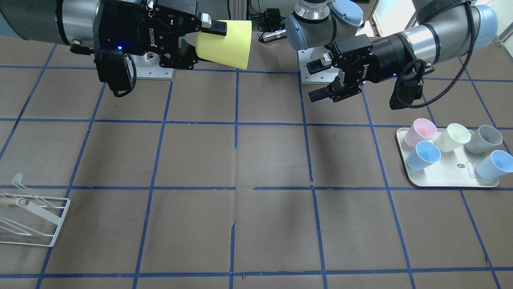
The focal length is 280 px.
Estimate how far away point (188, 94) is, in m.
1.028
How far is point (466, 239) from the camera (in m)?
0.810
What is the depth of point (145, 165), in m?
0.874
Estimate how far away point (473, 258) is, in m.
0.783
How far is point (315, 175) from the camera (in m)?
0.887
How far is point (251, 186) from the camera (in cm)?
86.0
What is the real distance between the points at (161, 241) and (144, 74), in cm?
61.7
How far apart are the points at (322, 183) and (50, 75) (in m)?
1.059
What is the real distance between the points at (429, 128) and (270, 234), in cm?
62.2
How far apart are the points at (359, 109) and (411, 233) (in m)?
0.451
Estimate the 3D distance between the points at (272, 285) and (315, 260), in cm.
13.4
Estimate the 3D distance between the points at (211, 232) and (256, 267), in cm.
15.7
